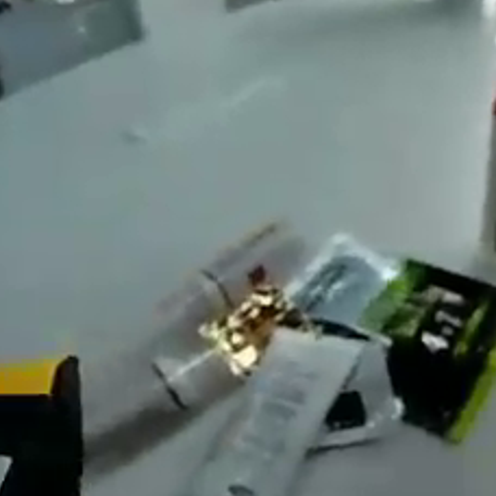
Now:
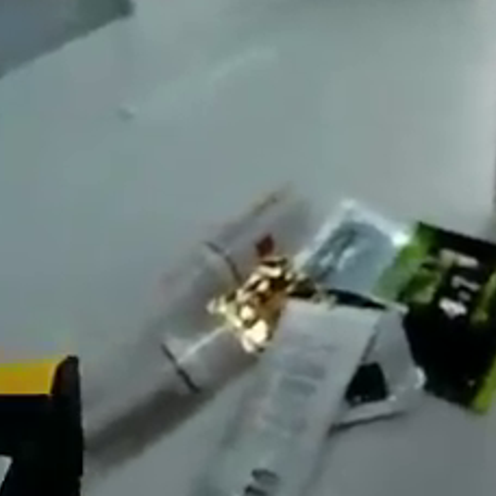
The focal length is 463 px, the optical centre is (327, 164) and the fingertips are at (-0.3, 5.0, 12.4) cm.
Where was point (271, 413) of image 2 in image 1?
[252, 434]
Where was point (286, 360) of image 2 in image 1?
[271, 384]
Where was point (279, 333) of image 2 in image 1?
[266, 359]
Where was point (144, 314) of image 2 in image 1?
[139, 334]
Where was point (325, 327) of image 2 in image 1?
[310, 355]
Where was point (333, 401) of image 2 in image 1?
[312, 425]
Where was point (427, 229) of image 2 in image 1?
[415, 265]
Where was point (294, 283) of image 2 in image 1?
[284, 312]
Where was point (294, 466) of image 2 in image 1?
[269, 485]
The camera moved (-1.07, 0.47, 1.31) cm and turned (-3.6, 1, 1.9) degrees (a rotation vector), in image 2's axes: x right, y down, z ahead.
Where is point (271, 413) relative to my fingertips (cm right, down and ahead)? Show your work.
In image 1: (252, 434)
Lens distortion: too large to triangulate
Estimated depth ≈ 20.2 cm
Right of the camera ≈ -2.8 cm
Down from the camera ≈ 12.2 cm
Offset = (right, down, depth) - fingertips = (-2.8, 12.2, 20.2) - (-0.3, 5.0, 12.4) = (-2.5, 7.2, 7.8) cm
Is that point where the fingertips would close? no
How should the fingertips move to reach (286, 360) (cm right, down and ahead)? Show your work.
In image 1: (271, 384)
Lens distortion: too large to triangulate
Estimated depth ≈ 23.3 cm
Right of the camera ≈ -2.3 cm
Down from the camera ≈ 10.5 cm
Offset = (right, down, depth) - fingertips = (-2.3, 10.5, 23.3) - (-0.3, 5.0, 12.4) = (-2.0, 5.5, 10.9) cm
Is that point where the fingertips would close? no
